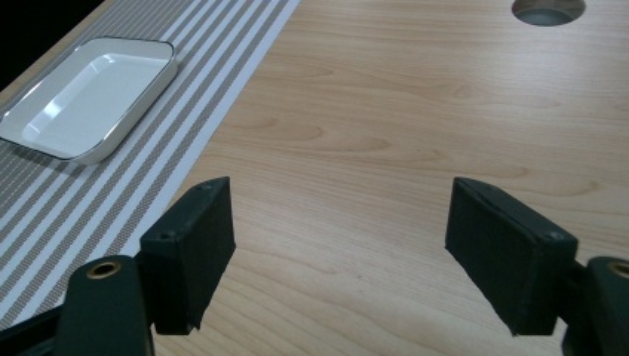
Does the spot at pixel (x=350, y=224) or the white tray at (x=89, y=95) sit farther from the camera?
white tray at (x=89, y=95)
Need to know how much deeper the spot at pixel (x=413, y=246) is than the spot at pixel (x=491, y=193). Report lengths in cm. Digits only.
9.6
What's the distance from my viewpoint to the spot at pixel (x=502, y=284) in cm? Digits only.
7.6
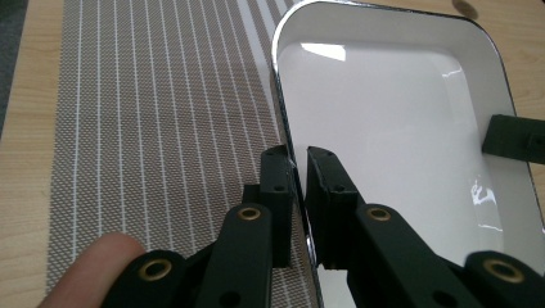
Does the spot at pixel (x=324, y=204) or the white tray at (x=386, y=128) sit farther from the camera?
white tray at (x=386, y=128)
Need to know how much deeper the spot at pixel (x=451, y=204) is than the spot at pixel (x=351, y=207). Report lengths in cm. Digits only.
8.9
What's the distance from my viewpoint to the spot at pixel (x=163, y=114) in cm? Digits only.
20.7
